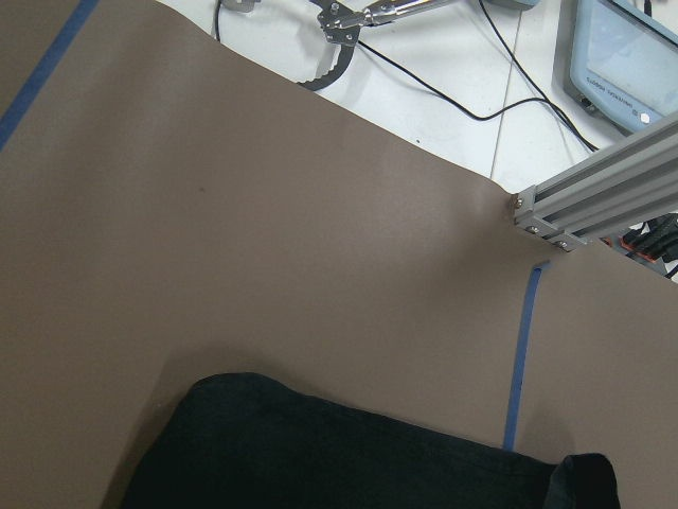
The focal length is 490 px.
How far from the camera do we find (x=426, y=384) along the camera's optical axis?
0.361 metres

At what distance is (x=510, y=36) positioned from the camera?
0.668m

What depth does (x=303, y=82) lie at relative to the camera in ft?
1.711

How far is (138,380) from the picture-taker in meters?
0.292

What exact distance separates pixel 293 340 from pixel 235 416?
6.3 centimetres

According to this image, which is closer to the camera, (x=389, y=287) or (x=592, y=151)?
(x=389, y=287)

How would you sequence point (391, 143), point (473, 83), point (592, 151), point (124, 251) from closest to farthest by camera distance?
1. point (124, 251)
2. point (391, 143)
3. point (473, 83)
4. point (592, 151)

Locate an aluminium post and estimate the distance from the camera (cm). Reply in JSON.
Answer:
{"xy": [605, 190], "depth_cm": 36.5}

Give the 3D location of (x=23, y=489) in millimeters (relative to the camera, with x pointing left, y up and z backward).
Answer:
(166, -122, -257)

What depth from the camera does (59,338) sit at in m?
0.281

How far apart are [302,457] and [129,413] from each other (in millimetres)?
106

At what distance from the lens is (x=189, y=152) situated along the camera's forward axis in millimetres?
340

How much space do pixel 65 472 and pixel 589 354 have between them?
40.2 centimetres

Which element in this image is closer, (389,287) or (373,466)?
(373,466)

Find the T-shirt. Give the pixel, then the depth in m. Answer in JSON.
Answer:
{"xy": [350, 456], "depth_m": 0.318}

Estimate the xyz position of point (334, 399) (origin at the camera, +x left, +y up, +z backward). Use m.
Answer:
(0.004, -0.096, -0.333)

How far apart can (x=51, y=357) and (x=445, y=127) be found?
469 millimetres

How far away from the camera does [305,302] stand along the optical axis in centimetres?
34.3

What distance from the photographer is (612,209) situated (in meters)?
0.375
